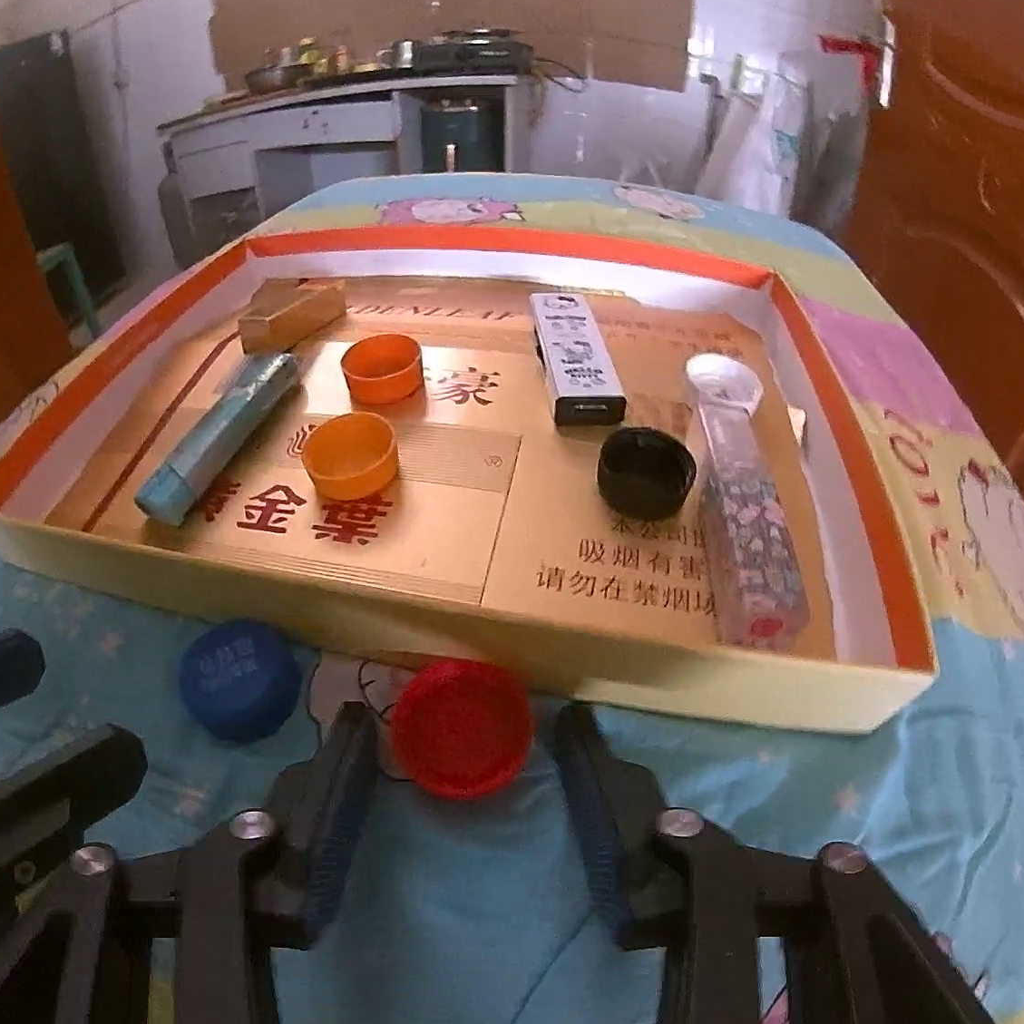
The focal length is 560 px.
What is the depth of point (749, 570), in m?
0.126
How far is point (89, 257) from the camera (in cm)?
187.9
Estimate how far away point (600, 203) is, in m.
0.392
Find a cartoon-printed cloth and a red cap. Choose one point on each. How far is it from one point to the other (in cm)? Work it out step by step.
Cartoon-printed cloth: at (463, 992), depth ~ 9.0 cm
Red cap: at (463, 714), depth ~ 11.9 cm
Gap in the image plane ~ 5.4 cm
Depth gap = 11.9 - 9.0 = 2.9 cm
Distance = sqrt(gap in the image plane**2 + depth gap**2) = sqrt(5.4**2 + 2.9**2) = 6.1 cm
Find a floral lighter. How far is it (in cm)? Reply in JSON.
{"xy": [761, 599], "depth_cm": 12.1}
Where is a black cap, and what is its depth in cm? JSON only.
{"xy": [645, 469], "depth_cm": 16.2}
